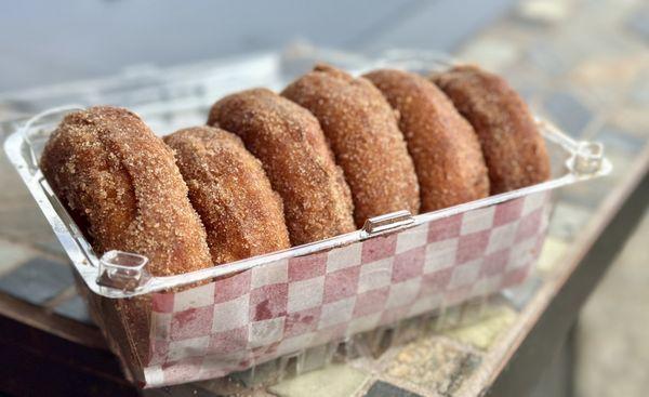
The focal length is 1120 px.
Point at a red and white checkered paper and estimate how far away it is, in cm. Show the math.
Location: (342, 290)
Edge pixels: (150, 352), (543, 228)
Apparent size = √((543 - 150)² + (352 - 228)²) = 412 px
Real size ≈ 15.8 cm
Distance = focal length · real size / apparent size = 1120 · 15.8 / 412 = 43.0 cm
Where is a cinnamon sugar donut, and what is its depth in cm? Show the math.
Location: (124, 208)
Edge pixels: (94, 108), (146, 357)
Apparent size = √((146 - 94)² + (357 - 108)²) = 254 px
Real size ≈ 9.1 cm
Distance = focal length · real size / apparent size = 1120 · 9.1 / 254 = 40.1 cm
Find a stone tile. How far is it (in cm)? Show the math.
Location: (485, 327)
Edge pixels: (458, 341), (515, 312)
Apparent size = √((515 - 458)² + (341 - 312)²) = 64 px
Real size ≈ 2.8 cm
Distance = focal length · real size / apparent size = 1120 · 2.8 / 64 = 49.0 cm
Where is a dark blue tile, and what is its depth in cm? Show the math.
Location: (568, 113)
Edge pixels: (547, 97), (585, 127)
Apparent size = √((585 - 547)² + (127 - 97)²) = 48 px
Real size ≈ 3.2 cm
Distance = focal length · real size / apparent size = 1120 · 3.2 / 48 = 74.7 cm
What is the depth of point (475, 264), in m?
0.47
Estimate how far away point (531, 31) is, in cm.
95.8
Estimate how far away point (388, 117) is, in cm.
45.9
